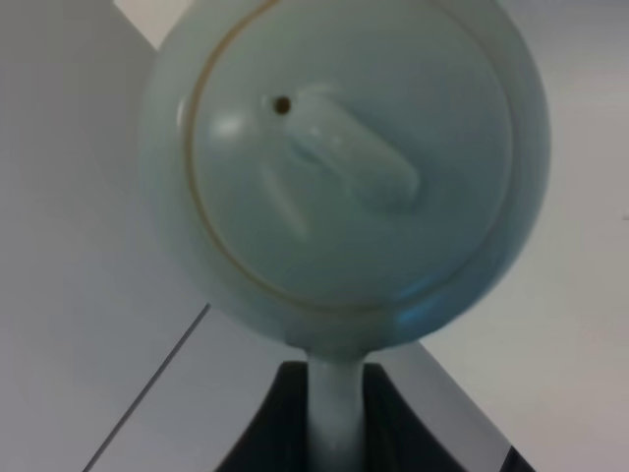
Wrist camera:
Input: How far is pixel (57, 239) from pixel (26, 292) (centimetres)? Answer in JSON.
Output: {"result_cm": 4.3}
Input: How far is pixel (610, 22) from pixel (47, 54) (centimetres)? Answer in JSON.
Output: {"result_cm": 32.9}
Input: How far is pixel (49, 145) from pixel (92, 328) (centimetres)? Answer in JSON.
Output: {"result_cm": 12.8}
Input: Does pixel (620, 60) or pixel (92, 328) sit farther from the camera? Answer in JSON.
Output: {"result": "pixel (92, 328)"}
